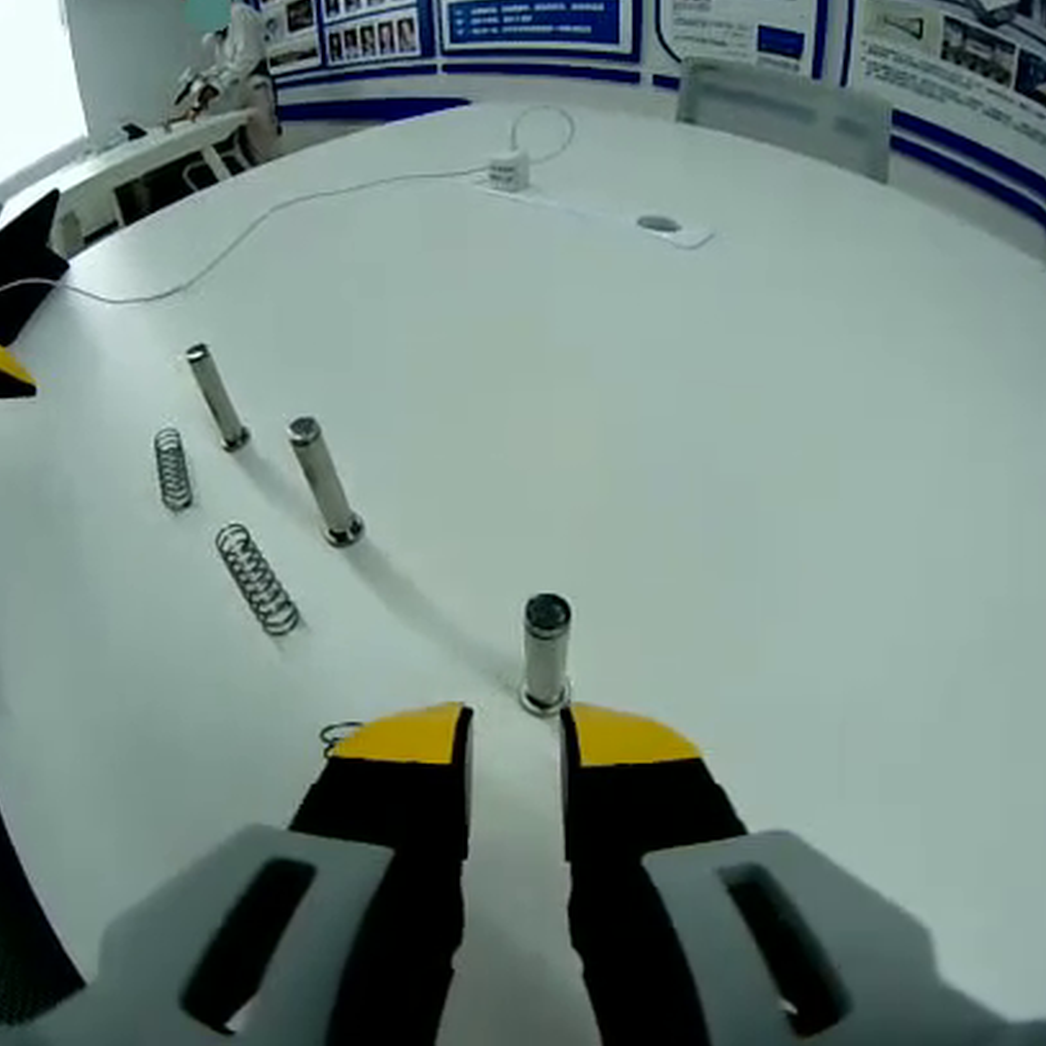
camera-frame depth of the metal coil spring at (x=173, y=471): 228 mm
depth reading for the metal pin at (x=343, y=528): 207 mm
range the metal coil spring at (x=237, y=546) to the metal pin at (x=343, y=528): 48 mm
